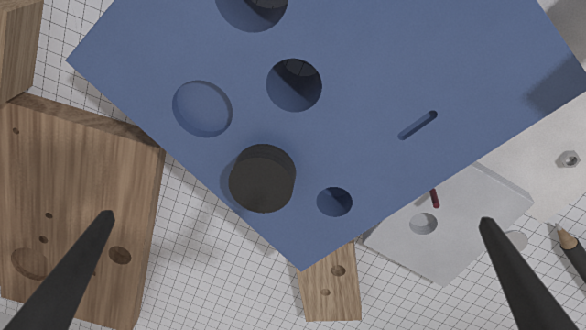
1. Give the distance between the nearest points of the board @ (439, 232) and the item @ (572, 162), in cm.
Approx. 2.8 cm.
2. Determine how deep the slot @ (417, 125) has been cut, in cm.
Approx. 0.5 cm.
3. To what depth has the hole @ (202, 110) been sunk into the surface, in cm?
Approx. 0.8 cm.
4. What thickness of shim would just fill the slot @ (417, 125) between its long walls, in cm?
Approx. 0.5 cm.
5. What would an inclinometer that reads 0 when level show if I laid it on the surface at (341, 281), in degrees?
Approx. 0 deg.
